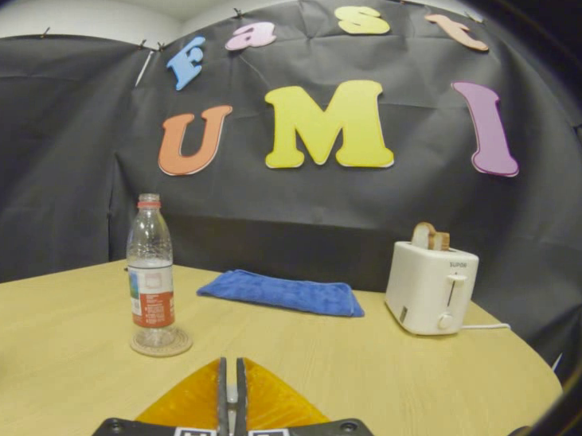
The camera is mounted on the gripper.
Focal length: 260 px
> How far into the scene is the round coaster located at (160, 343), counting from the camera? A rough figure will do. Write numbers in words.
Ten inches
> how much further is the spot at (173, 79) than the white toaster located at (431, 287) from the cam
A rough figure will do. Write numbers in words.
Twenty-three inches
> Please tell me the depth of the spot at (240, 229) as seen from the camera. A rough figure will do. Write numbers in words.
Twenty-nine inches
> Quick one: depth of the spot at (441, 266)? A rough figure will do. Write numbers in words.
Fourteen inches
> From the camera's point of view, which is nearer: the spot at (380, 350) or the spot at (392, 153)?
The spot at (380, 350)
